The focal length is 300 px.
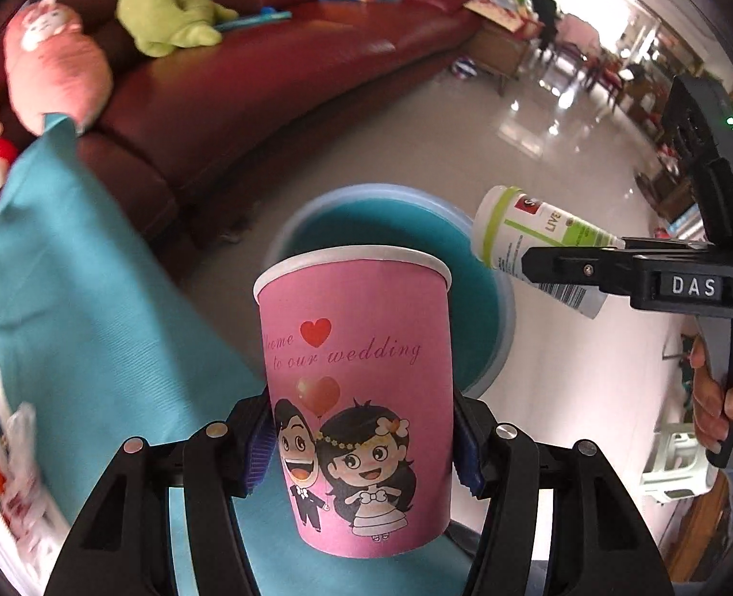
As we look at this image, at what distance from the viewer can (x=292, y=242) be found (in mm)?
256

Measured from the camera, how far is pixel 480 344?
0.28 metres

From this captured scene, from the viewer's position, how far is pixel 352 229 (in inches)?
12.62

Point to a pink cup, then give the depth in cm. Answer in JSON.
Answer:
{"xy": [356, 397], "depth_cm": 7.5}

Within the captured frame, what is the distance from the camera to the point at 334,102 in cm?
60.5

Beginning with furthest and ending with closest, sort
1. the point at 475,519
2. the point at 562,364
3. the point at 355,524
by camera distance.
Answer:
the point at 562,364 → the point at 475,519 → the point at 355,524

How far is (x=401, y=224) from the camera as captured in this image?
32.6cm

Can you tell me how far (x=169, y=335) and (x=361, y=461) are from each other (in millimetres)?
133

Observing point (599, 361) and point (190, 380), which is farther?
point (599, 361)

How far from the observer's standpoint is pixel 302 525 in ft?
0.25

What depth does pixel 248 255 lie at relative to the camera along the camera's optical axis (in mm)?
700

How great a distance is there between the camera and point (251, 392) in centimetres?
15.6

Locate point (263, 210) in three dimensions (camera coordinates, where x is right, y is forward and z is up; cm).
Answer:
(-28.1, 75.6, 24.2)

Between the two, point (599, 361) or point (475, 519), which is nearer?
point (475, 519)

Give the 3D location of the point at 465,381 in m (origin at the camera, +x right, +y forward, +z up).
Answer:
(0.090, 0.252, -0.076)

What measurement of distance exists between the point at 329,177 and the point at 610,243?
82.9 cm

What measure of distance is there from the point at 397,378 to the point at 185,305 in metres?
0.17

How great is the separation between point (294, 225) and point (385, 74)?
73.2 centimetres
